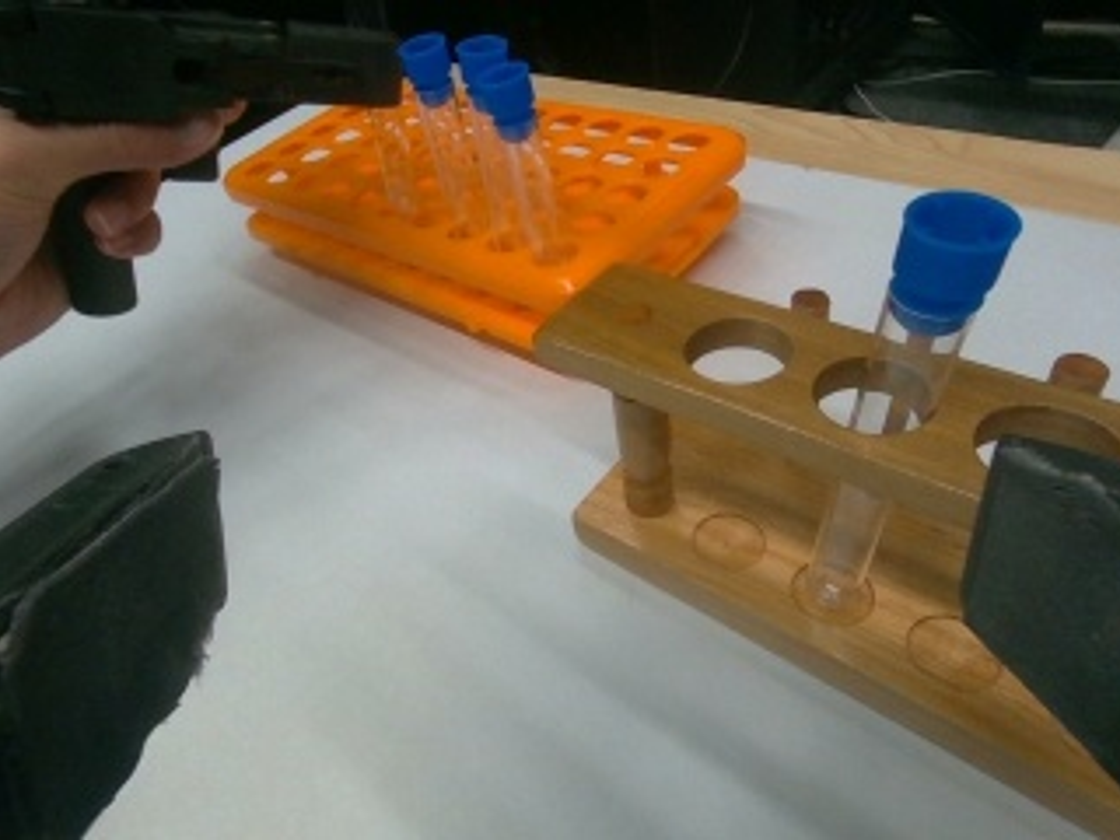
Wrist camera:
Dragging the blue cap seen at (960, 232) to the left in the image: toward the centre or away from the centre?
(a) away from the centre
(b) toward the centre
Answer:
(b) toward the centre
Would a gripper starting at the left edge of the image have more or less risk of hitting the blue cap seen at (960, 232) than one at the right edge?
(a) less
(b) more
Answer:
(a) less
